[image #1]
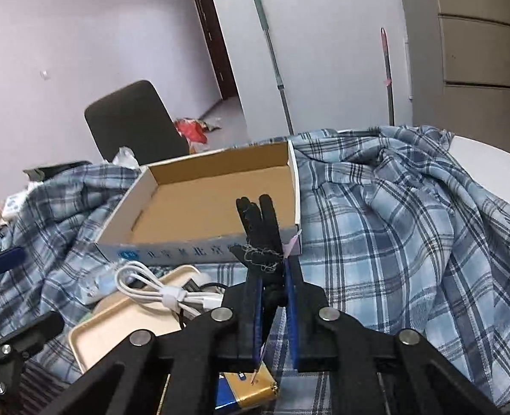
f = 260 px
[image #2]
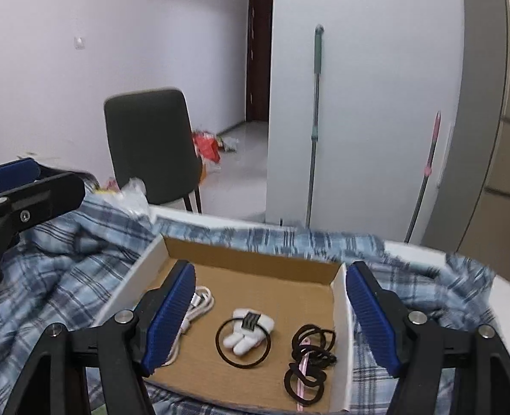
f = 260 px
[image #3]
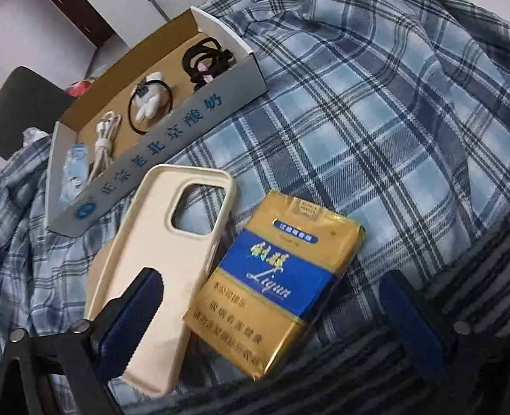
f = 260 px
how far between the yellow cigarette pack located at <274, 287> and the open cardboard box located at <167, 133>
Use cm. 13.6 cm.
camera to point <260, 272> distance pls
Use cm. 12.3 cm.
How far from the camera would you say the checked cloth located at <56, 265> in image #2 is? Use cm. 29.6 cm.
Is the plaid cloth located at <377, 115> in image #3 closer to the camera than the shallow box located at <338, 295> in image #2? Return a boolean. True
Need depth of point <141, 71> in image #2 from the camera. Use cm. 187.3 cm.
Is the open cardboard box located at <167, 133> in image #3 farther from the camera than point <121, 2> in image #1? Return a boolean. False
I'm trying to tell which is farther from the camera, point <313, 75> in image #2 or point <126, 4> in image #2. Point <126, 4> in image #2.
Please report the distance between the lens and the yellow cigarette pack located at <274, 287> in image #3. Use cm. 11.6 cm.
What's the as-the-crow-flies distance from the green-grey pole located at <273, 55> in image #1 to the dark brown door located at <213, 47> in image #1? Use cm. 307.6 cm.
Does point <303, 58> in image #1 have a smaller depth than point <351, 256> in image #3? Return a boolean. False
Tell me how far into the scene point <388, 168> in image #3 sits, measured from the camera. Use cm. 14.1 cm.
